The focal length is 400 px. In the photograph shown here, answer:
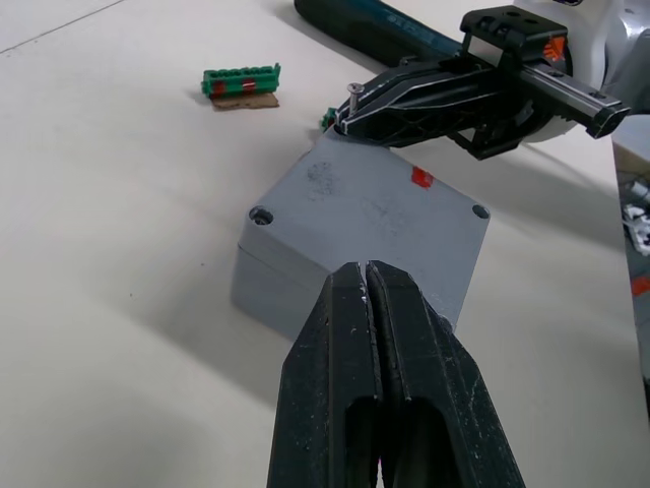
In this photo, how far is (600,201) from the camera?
30.5cm

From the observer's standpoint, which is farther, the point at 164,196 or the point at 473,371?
the point at 164,196

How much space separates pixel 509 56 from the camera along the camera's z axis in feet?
0.539

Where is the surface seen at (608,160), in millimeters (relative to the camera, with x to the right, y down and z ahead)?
(252, -74, 351)

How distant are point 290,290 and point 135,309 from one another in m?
0.066

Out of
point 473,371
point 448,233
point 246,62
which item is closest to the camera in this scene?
point 473,371

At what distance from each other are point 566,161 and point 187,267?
310mm

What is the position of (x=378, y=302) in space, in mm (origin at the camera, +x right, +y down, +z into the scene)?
(10, 11, 75)

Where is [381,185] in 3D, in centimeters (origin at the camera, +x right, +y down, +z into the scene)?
(2.1, -2.2, 15.2)

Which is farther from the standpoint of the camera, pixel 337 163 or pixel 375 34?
pixel 375 34

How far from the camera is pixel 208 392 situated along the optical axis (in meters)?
0.146

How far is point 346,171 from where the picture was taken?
152mm

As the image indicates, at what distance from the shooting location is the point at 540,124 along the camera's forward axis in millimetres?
181

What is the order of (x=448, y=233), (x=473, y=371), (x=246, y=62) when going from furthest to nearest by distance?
(x=246, y=62) → (x=448, y=233) → (x=473, y=371)

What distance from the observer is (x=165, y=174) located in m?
0.202

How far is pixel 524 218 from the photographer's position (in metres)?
0.261

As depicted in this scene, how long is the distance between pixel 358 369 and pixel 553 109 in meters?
0.150

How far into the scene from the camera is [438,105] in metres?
0.164

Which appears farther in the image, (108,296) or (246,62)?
(246,62)

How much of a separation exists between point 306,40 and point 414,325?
30.8 centimetres

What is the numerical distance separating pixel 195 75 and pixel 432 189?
7.15 inches

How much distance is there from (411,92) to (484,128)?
0.044 m

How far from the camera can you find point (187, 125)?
0.227 meters
